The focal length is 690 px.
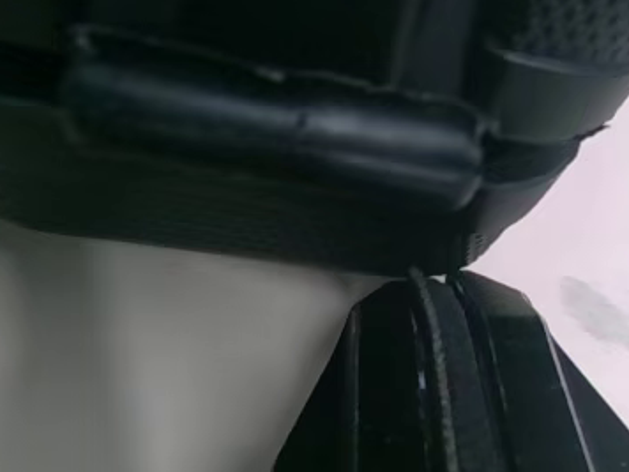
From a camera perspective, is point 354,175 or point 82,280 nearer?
point 354,175

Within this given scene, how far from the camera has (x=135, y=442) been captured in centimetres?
7.8

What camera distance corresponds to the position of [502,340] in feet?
0.222

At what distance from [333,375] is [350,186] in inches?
0.79

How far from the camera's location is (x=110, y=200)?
2.97 inches

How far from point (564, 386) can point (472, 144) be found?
0.024 m

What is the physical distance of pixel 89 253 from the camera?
0.292ft

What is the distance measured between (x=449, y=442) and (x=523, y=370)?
1.2cm

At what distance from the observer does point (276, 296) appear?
91mm

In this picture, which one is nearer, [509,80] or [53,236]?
[509,80]

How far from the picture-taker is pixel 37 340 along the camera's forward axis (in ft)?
0.268

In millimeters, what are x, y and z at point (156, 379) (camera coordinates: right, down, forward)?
(-18, 17, 82)

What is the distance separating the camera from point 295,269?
0.307 feet

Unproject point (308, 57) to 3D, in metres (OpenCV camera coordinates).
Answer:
(0.000, -0.015, 0.058)

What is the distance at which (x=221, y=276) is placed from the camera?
0.091 metres

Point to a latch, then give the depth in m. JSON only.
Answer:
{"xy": [276, 124], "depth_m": 0.060}

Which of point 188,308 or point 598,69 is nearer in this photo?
point 598,69
